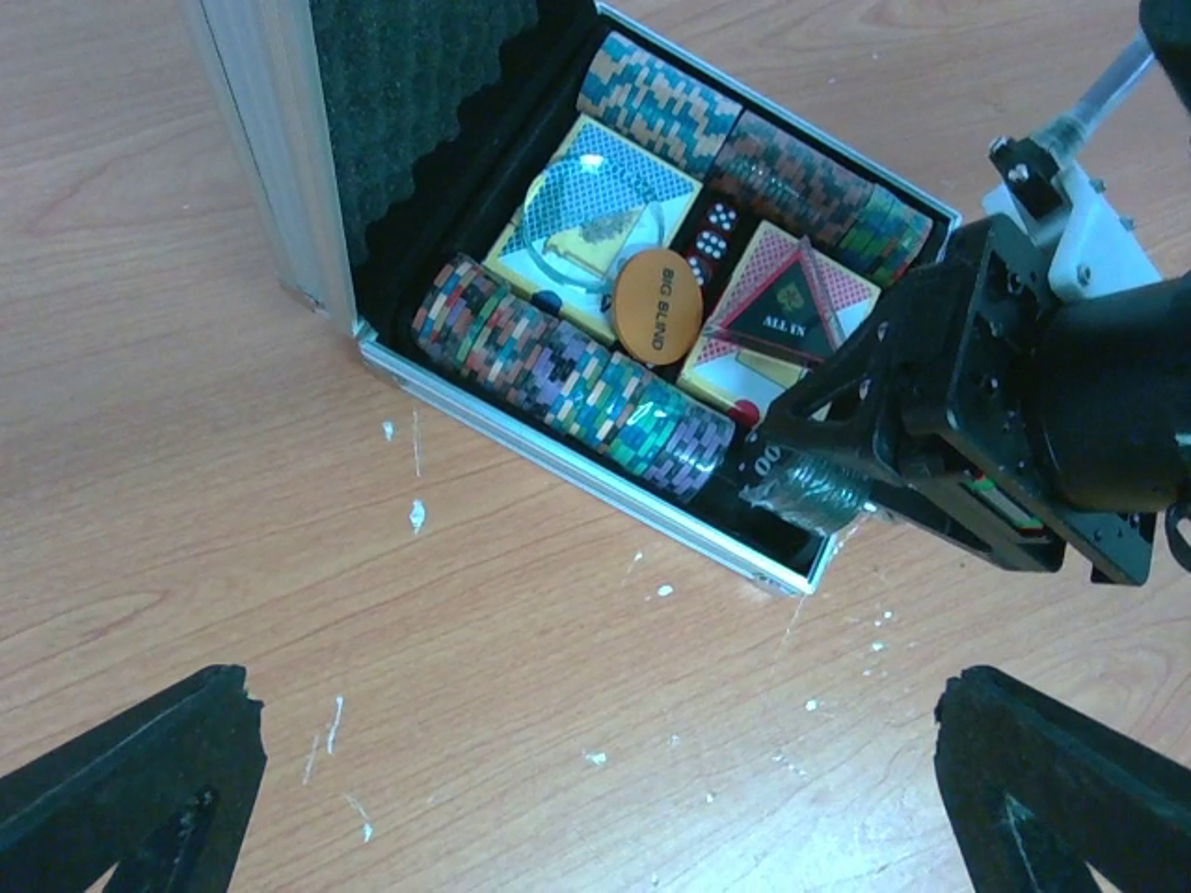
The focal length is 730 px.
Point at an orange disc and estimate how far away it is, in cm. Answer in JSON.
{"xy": [655, 296], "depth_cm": 30.6}
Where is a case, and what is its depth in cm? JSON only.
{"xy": [415, 116], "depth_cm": 25.4}
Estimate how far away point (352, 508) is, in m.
0.299
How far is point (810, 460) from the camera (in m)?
0.259
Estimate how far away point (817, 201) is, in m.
0.328
